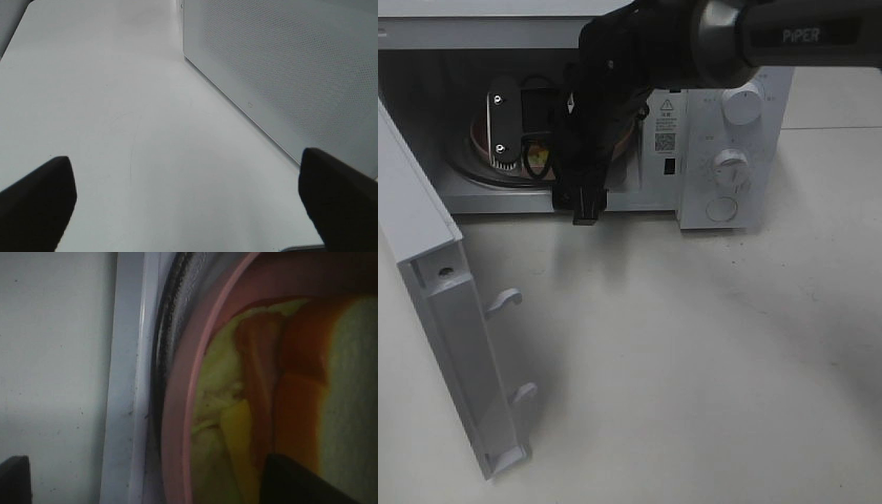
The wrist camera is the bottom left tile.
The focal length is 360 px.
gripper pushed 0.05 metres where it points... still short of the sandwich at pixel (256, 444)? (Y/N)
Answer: N
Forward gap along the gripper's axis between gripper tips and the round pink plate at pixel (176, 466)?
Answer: 1.5 centimetres
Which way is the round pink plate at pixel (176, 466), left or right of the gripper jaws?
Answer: Right
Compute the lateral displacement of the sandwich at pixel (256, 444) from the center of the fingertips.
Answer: Right: 5.0 centimetres
